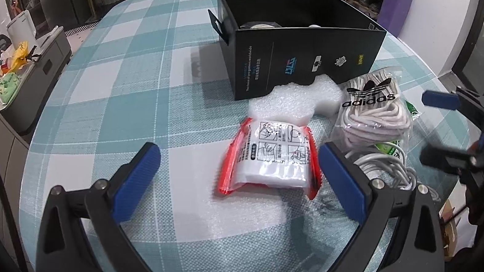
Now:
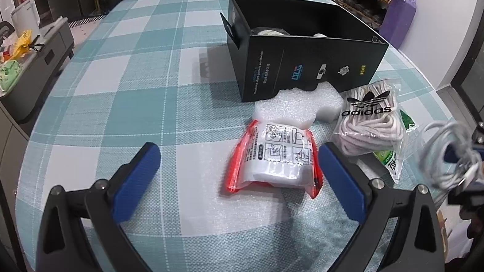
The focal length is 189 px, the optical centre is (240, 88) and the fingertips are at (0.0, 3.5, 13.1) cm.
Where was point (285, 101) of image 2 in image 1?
[281, 97]
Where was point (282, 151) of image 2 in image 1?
[276, 150]
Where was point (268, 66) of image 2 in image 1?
[259, 61]
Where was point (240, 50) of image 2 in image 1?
[229, 46]
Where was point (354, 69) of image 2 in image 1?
[351, 59]
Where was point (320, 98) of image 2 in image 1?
[317, 92]
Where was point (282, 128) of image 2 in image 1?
[277, 125]
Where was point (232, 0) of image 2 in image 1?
out of view
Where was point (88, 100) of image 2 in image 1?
[82, 108]
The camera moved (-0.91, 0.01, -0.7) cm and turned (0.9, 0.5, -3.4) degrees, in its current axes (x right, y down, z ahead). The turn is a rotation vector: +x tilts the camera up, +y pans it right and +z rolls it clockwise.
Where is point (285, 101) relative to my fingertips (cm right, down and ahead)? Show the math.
Same point in image 1: (281, 97)
Lens distortion: small
Without the rotation = (281, 97) rotated by (-0.9, -0.5, 3.4) degrees = (279, 102)
Shift in x = 279 − 285 = -6 px, too small to triangulate
Depth by eye ≈ 16.3 cm
Right of the camera = (x − centre x) × depth ÷ focal length = (285 − 240) × 16.3 ÷ 189 = 3.9 cm
Down from the camera = (y − centre y) × depth ÷ focal length = (101 − 88) × 16.3 ÷ 189 = 1.1 cm
From the fingertips = (right, down, depth) − fingertips = (3.9, 1.1, 16.3) − (0.0, 3.5, 13.1) = (3.9, -2.4, 3.2) cm
If I closed now, would that point be between the fingertips? no
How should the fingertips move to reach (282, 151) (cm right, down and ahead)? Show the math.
Same point in image 1: (276, 150)
Lens distortion: too large to triangulate
Depth by eye ≈ 12.3 cm
Right of the camera ≈ 2.9 cm
Down from the camera ≈ 4.3 cm
From the fingertips = (right, down, depth) − fingertips = (2.9, 4.3, 12.3) − (0.0, 3.5, 13.1) = (2.9, 0.8, -0.8) cm
If I closed now, would that point be between the fingertips? maybe
